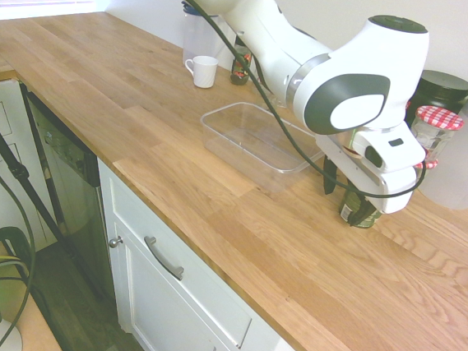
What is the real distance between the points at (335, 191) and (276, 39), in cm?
34.4
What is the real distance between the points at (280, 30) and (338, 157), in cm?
24.4
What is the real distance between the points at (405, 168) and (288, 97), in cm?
18.5
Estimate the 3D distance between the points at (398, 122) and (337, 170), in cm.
17.9
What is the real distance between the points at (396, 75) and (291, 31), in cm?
14.4
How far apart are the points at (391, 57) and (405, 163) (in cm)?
14.4
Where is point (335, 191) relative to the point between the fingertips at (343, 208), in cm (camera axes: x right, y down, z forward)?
-0.4, -3.1, 2.8
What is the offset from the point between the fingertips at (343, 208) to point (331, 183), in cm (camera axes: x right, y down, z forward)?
-2.0, -4.6, 0.8
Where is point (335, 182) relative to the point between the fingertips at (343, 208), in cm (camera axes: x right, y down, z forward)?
-1.0, -5.0, 1.0
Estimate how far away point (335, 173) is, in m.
0.606
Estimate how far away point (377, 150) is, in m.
0.437
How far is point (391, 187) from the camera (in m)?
0.440
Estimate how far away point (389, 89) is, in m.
0.379
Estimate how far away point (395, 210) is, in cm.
46.8
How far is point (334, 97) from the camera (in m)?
0.368
